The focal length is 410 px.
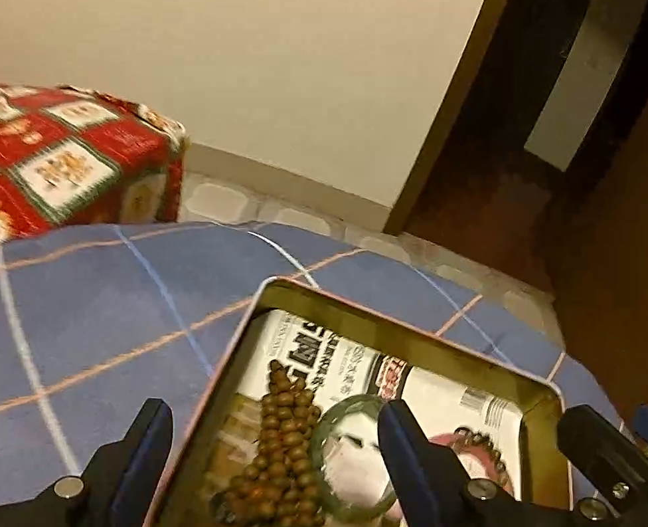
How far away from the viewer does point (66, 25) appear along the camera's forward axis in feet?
3.398

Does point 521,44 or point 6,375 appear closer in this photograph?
point 6,375

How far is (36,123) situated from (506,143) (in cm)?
299.5

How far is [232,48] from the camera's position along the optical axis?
43.61 inches

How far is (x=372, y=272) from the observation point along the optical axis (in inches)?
11.80

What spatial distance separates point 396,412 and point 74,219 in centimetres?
28.6

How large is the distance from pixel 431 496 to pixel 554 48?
3.058 m

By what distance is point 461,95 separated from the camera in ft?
3.682

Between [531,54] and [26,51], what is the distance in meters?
2.838

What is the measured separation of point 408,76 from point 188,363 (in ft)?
3.745

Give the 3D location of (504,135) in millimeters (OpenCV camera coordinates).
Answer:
(1328, -945, 2682)

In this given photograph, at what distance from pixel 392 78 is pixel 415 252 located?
0.613 meters

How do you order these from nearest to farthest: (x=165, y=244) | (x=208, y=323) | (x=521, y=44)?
(x=208, y=323)
(x=165, y=244)
(x=521, y=44)

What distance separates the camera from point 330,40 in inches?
42.05

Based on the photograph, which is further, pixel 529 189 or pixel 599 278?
pixel 529 189

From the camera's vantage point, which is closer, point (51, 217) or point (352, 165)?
point (51, 217)

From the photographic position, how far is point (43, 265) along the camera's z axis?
207 mm

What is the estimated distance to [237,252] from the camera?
276 mm

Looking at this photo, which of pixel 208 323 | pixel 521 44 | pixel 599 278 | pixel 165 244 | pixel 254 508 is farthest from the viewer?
pixel 521 44

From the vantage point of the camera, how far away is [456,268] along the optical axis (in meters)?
1.452

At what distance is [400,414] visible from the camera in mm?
103

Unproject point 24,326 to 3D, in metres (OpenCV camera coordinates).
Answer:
(-0.162, 0.032, 0.177)

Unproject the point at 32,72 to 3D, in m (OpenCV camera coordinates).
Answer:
(-1.081, -0.777, 1.151)
